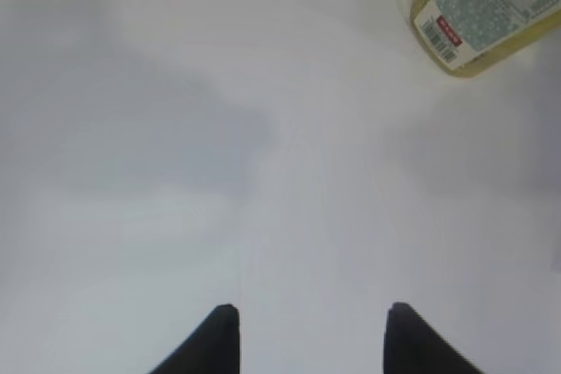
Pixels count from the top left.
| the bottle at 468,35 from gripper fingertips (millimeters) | 173 |
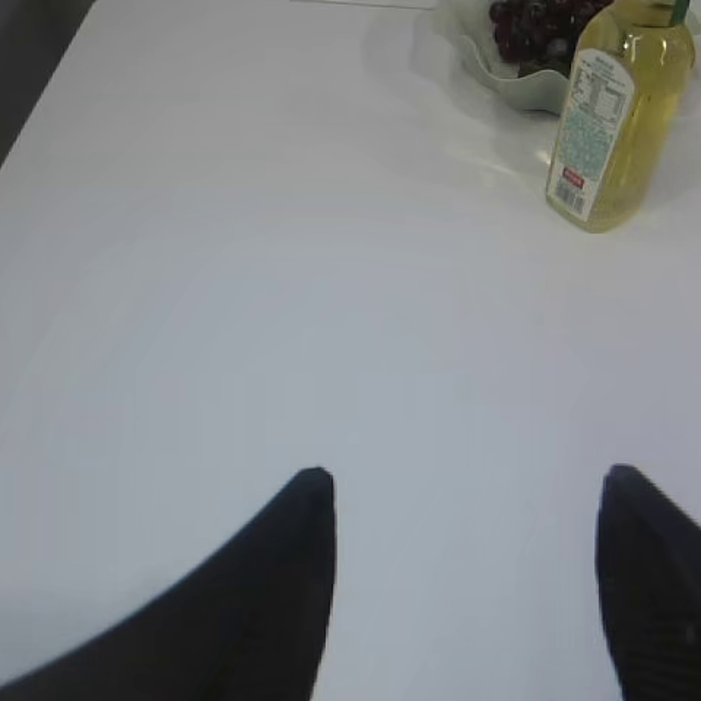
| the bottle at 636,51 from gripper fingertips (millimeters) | 329 |
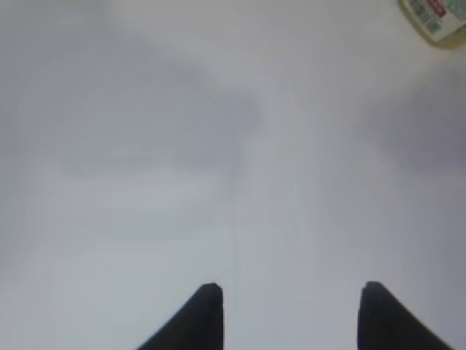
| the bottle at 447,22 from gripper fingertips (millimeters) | 184 |
